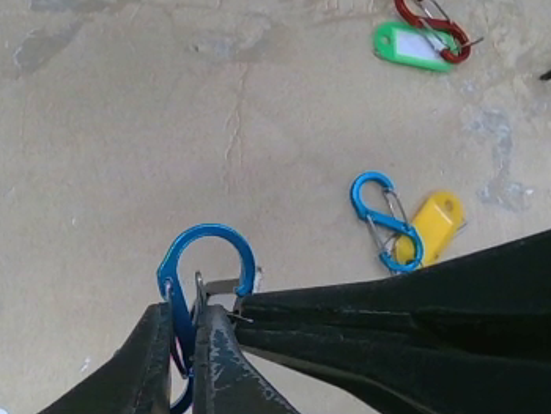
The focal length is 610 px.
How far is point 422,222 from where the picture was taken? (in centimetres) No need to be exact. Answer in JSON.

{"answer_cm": 31}

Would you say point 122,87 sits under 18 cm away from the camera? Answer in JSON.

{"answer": false}

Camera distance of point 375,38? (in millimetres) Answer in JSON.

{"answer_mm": 321}

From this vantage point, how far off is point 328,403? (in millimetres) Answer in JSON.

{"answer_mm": 283}

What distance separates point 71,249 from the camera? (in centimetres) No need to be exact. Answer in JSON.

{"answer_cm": 25}

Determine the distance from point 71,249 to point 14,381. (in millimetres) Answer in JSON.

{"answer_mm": 57}

